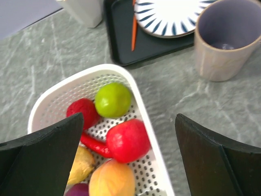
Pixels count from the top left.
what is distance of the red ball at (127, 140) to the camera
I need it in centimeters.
about 25.6 centimeters

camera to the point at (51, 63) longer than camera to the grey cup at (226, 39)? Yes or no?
yes

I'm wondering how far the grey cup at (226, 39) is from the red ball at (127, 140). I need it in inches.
about 9.8 inches

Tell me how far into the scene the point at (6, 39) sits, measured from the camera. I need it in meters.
about 0.589 meters

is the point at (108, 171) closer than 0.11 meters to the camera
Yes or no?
no

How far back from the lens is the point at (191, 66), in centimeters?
about 33.5 centimeters

